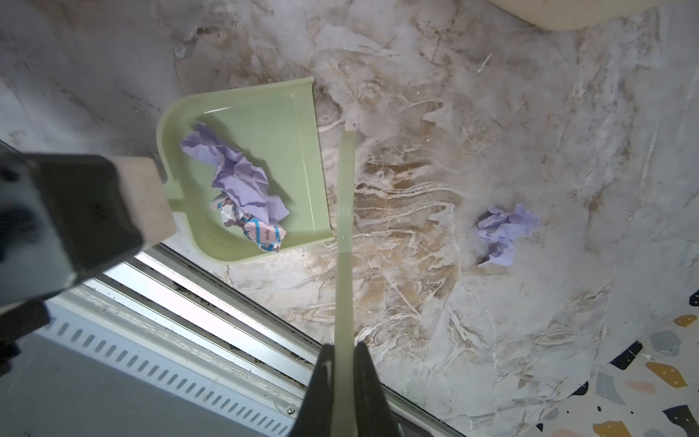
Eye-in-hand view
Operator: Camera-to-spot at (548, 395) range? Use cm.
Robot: 39.3cm
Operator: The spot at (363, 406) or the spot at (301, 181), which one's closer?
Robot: the spot at (363, 406)
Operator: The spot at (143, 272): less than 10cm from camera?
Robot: no
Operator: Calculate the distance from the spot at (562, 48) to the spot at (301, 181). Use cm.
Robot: 26.6cm
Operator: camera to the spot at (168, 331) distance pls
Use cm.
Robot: 25.3cm
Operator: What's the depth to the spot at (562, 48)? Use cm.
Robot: 22.6cm
